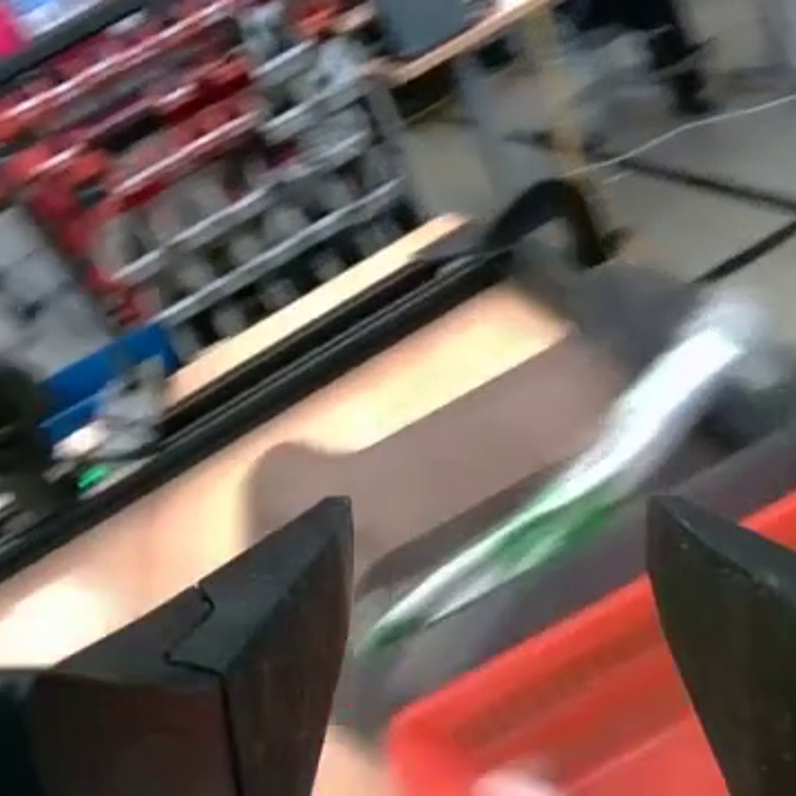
The gripper must shift which way to line up with the green-and-white toothbrush at (602,491), left or right?
Answer: With the gripper as reference, the green-and-white toothbrush at (602,491) sits to the right.
Say whether the orange bin at (613,686) is left of the gripper. Yes or no?
Answer: no
vertical gripper-frame offset to the orange bin at (613,686)?
Answer: The vertical component of the orange bin at (613,686)'s offset from the gripper axis, in the wrist image, is 101 millimeters down.
Find the depth of the orange bin at (613,686).
Answer: In camera coordinates, the orange bin at (613,686) has a depth of 216 millimeters.
fingertips to the green-and-white toothbrush at (602,491), forward component along the gripper's pointing direction only?
Answer: The forward offset of the green-and-white toothbrush at (602,491) from the gripper's fingertips along the gripper's axis is 109 millimeters.
